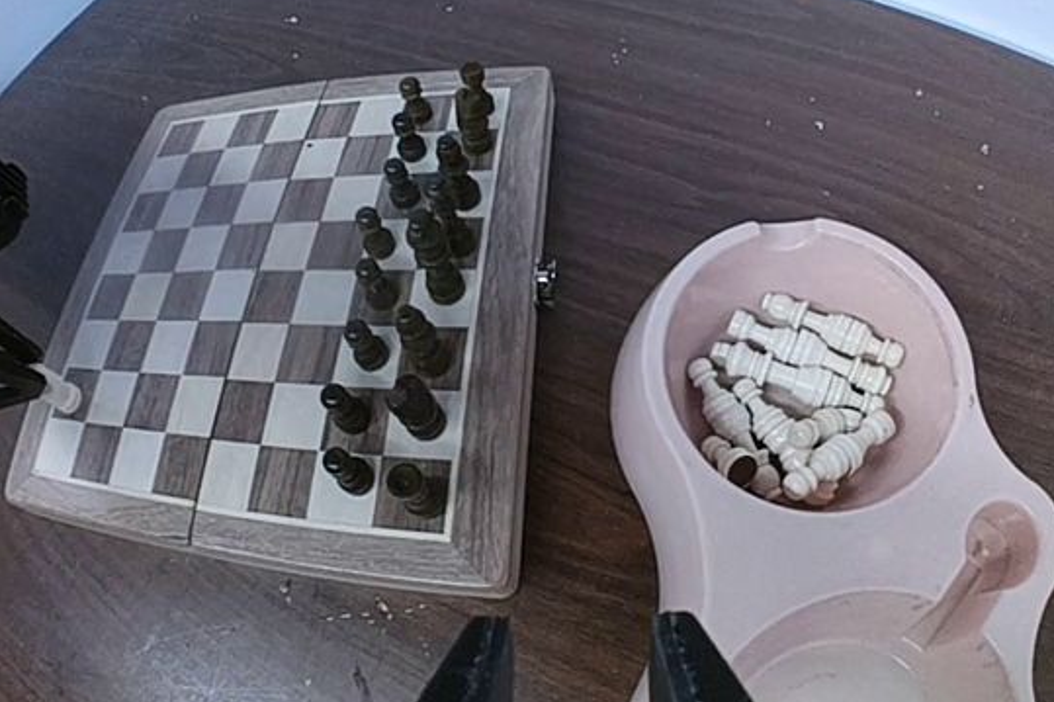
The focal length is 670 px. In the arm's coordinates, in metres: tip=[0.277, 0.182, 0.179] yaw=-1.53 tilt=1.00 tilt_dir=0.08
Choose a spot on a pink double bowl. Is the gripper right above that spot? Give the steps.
Pink double bowl: at (877, 616)
Where the gripper would land: (616, 665)
Gap right in the image: about 0.096 m
Gap up in the image: about 0.007 m
Image right, in the arm's axes = (cos(yaw), sin(yaw)) = (cos(-1.53), sin(-1.53)) = (0.041, -0.999)
Image up, in the arm's axes = (-sin(yaw), cos(yaw)) = (0.999, 0.041)
Move = gap right * image right + gap up * image up = 0.096 * (0.041, -0.999) + 0.007 * (0.999, 0.041) = (0.011, -0.096) m
Goal = tip + move = (0.277, 0.182) + (0.011, -0.096) = (0.288, 0.086) m
Distance to move = sqrt(0.011^2 + (-0.096)^2) = 0.097 m
Lined up (within 0.02 m)? 0.097 >= 0.02, so no
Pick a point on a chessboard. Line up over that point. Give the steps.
Chessboard: at (198, 339)
Where the gripper would land: (616, 665)
Gap right in the image: about -0.201 m
Gap up in the image: about 0.142 m
Image right, in the arm's axes = (cos(yaw), sin(yaw)) = (cos(-1.53), sin(-1.53)) = (0.041, -0.999)
Image up, in the arm's axes = (-sin(yaw), cos(yaw)) = (0.999, 0.041)
Move = gap right * image right + gap up * image up = -0.201 * (0.041, -0.999) + 0.142 * (0.999, 0.041) = (0.134, 0.207) m
Goal = tip + move = (0.277, 0.182) + (0.134, 0.207) = (0.411, 0.389) m
Distance to move = sqrt(0.134^2 + 0.207^2) = 0.247 m
Lined up already (within 0.02 m)? 0.247 >= 0.02, so no
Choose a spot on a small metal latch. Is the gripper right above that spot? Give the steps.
Small metal latch: at (546, 270)
Where the gripper would land: (616, 665)
Gap right in the image: about -0.025 m
Gap up in the image: about 0.177 m
Image right, in the arm's axes = (cos(yaw), sin(yaw)) = (cos(-1.53), sin(-1.53)) = (0.041, -0.999)
Image up, in the arm's axes = (-sin(yaw), cos(yaw)) = (0.999, 0.041)
Move = gap right * image right + gap up * image up = -0.025 * (0.041, -0.999) + 0.177 * (0.999, 0.041) = (0.176, 0.032) m
Goal = tip + move = (0.277, 0.182) + (0.176, 0.032) = (0.453, 0.214) m
Distance to move = sqrt(0.176^2 + 0.032^2) = 0.179 m
Lined up (within 0.02 m)? 0.179 >= 0.02, so no
